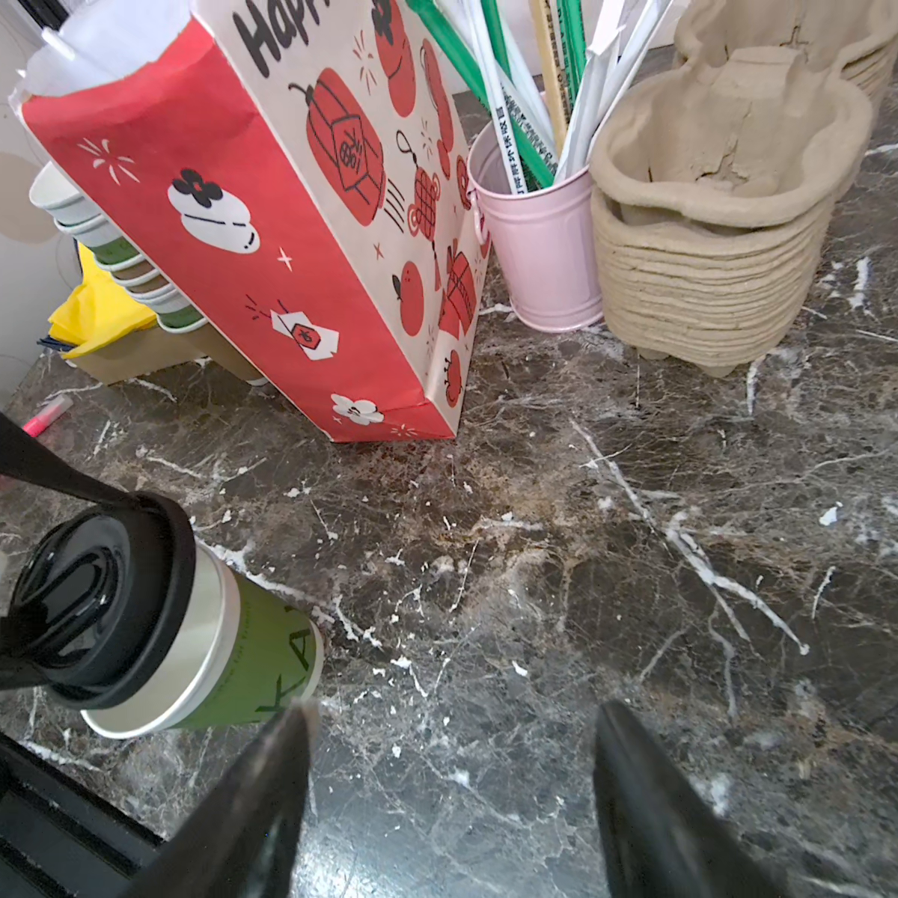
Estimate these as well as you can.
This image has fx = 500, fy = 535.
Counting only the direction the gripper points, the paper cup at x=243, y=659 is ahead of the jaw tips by 117 millimetres.
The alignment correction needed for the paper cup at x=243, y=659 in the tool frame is 104 millimetres left and 113 millimetres down.
